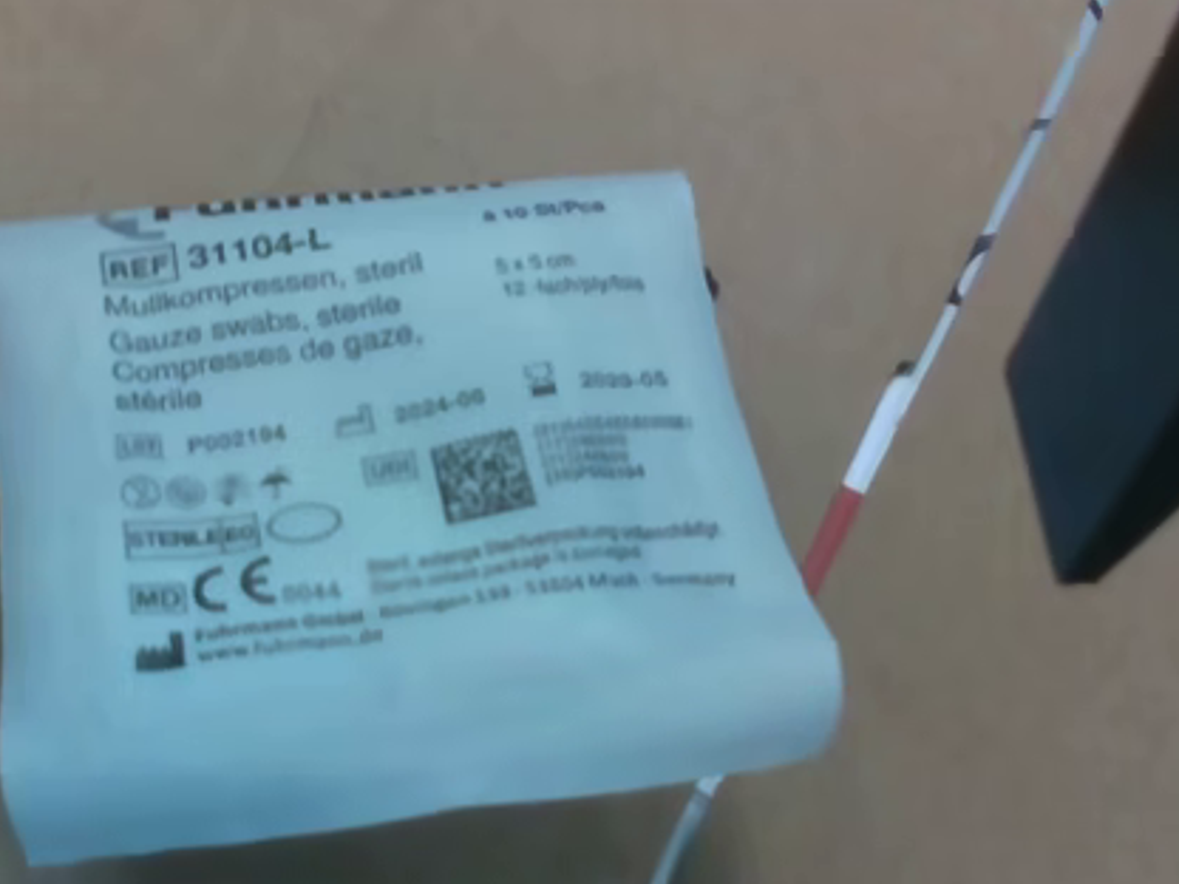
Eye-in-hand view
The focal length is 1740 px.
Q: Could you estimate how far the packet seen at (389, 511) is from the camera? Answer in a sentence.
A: The range from the camera to the packet seen at (389, 511) is 15.7 centimetres.
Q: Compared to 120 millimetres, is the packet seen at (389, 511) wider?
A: No.
